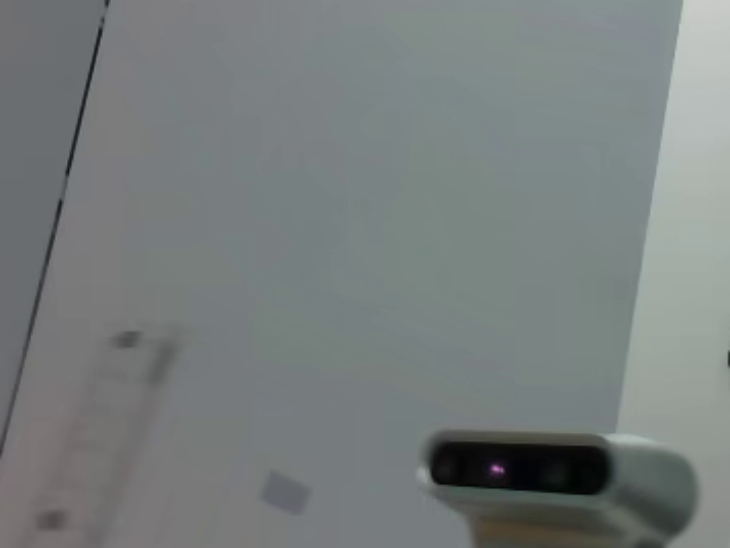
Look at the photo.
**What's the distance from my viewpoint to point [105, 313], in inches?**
roughly 33 inches

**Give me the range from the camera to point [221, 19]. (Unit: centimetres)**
roughly 86 centimetres

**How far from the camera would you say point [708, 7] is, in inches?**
roughly 112 inches

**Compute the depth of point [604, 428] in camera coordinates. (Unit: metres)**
roughly 0.78 metres

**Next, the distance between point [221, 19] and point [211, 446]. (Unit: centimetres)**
roughly 29 centimetres

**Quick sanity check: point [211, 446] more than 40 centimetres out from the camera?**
yes

